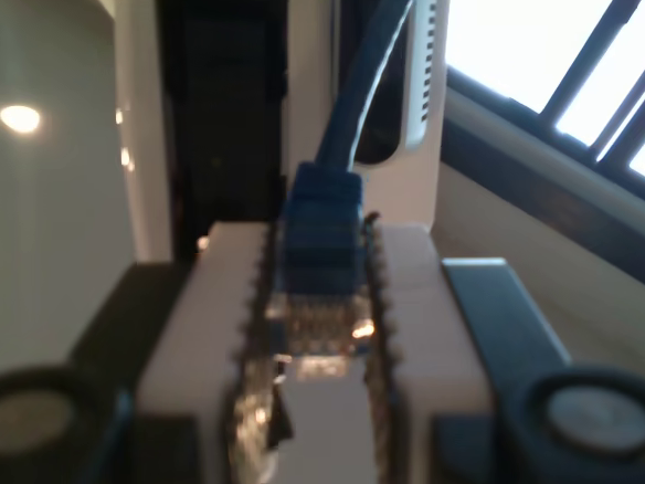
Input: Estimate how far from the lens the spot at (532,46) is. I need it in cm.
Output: The z-distance from the camera to the spot at (532,46) is 208.4 centimeters.
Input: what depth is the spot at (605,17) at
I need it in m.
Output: In this image, the depth of the spot at (605,17) is roughly 2.002 meters.
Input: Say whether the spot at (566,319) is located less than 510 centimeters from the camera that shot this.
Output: Yes.
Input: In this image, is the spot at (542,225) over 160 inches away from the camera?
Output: No.
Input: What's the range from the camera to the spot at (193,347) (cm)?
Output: The depth of the spot at (193,347) is 8.0 centimeters.
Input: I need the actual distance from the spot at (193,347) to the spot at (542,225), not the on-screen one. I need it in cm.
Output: The spot at (193,347) and the spot at (542,225) sit about 222.1 centimeters from each other.
